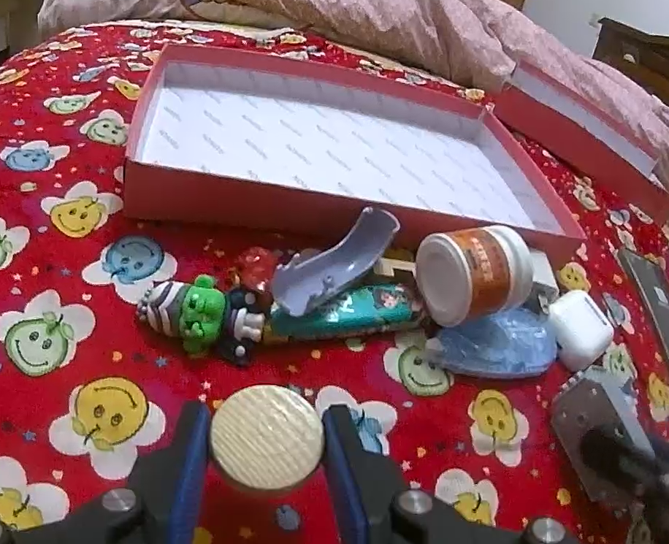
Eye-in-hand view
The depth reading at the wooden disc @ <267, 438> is 0.108 metres.
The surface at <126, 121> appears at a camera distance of 0.248 metres.
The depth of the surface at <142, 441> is 0.132 metres.
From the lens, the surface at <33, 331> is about 0.142 metres away.
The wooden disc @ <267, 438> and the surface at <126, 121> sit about 0.226 metres from each other.
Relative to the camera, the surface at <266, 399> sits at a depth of 0.116 metres.
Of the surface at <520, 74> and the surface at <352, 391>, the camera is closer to the surface at <352, 391>.
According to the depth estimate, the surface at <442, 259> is 0.191 metres from the camera.
